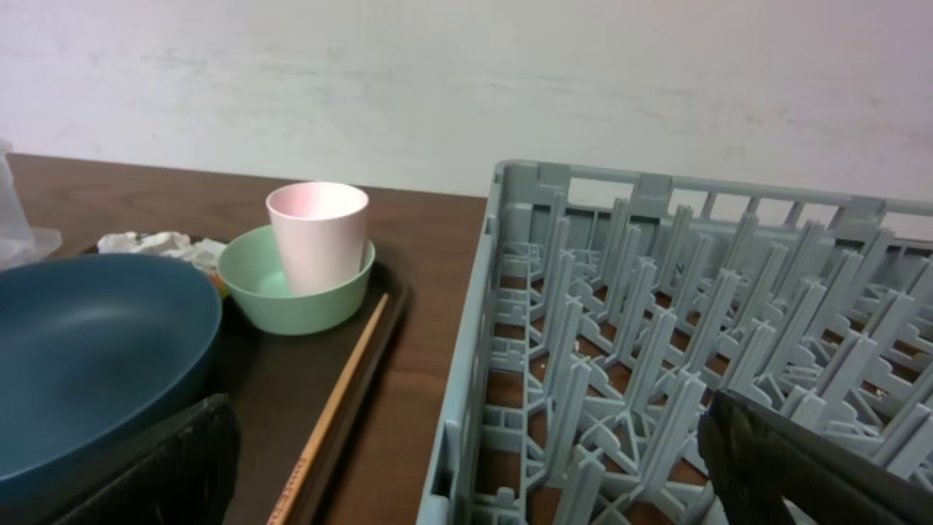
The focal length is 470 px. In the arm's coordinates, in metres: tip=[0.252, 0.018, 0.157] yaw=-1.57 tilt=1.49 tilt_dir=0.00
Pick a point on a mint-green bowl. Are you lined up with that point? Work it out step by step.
Mint-green bowl: pixel (283, 314)
Where the gripper would land if lowered vertically: below the image
Error right in the image ~ -0.125 m
Error up in the image ~ 0.208 m
Image right, in the arm's axes = (cos(yaw), sin(yaw)) = (cos(-1.57), sin(-1.57)) = (0.001, -1.000)
Image up, in the arm's axes = (-sin(yaw), cos(yaw)) = (1.000, 0.001)
Move = error right * image right + error up * image up = -0.125 * (0.001, -1.000) + 0.208 * (1.000, 0.001) = (0.208, 0.125) m
Goal = tip + move = (0.252, 0.018) + (0.208, 0.125) = (0.460, 0.143) m
Distance to move = sqrt(0.208**2 + 0.125**2) = 0.243 m
Lined up (within 0.02 m)? 0.243 >= 0.02, so no
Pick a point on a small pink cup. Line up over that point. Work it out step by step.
Small pink cup: pixel (315, 232)
Where the gripper would land if lowered vertically: below the image
Error right in the image ~ -0.105 m
Error up in the image ~ 0.237 m
Image right, in the arm's axes = (cos(yaw), sin(yaw)) = (cos(-1.57), sin(-1.57)) = (0.001, -1.000)
Image up, in the arm's axes = (-sin(yaw), cos(yaw)) = (1.000, 0.001)
Move = error right * image right + error up * image up = -0.105 * (0.001, -1.000) + 0.237 * (1.000, 0.001) = (0.237, 0.105) m
Goal = tip + move = (0.252, 0.018) + (0.237, 0.105) = (0.489, 0.123) m
Distance to move = sqrt(0.237**2 + 0.105**2) = 0.259 m
Lined up before moving (within 0.02 m)? 0.259 >= 0.02, so no
